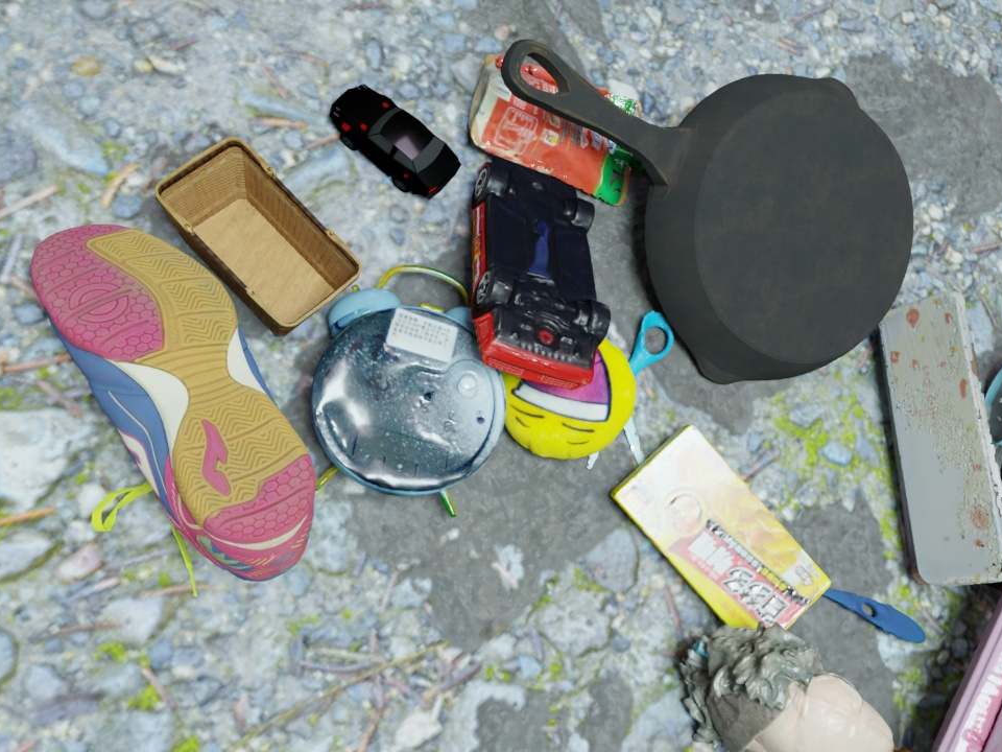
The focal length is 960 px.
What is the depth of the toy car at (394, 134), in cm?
65.1
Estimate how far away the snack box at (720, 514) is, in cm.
66.8
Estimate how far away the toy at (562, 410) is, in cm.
64.5
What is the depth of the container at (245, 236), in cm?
58.6
